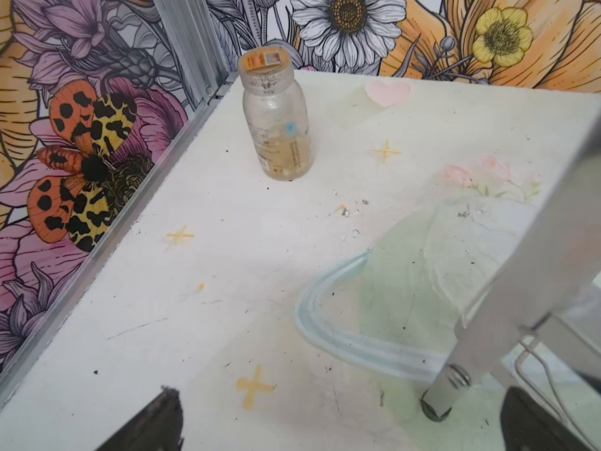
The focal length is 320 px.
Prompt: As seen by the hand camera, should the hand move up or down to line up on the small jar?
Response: Up

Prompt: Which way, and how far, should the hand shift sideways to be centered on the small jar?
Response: 1.9 inches left

